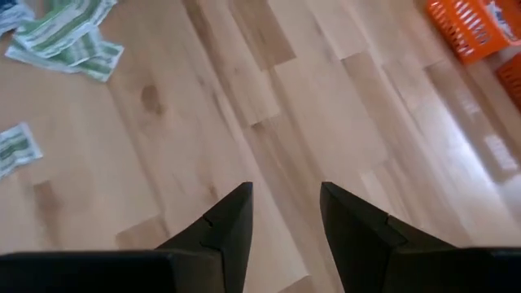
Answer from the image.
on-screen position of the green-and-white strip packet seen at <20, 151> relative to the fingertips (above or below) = above
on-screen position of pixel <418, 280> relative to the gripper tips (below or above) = below
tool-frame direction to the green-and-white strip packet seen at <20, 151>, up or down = down
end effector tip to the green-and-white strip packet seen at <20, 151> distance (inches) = 9.3
